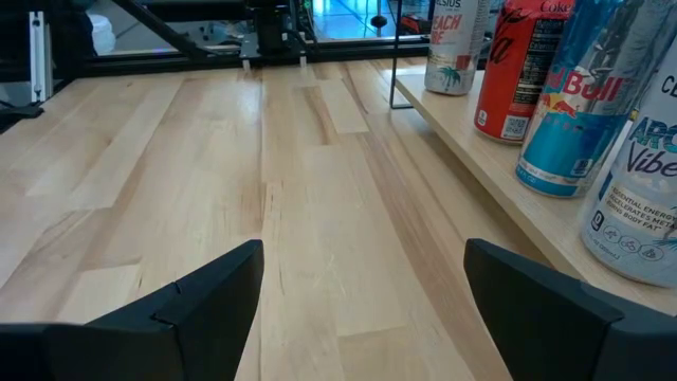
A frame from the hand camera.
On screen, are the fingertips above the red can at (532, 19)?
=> No.
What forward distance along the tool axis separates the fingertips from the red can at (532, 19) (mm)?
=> Around 183 mm to go.
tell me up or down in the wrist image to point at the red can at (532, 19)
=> I'd say up.
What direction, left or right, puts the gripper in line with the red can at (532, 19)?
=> For the red can at (532, 19), it's right.
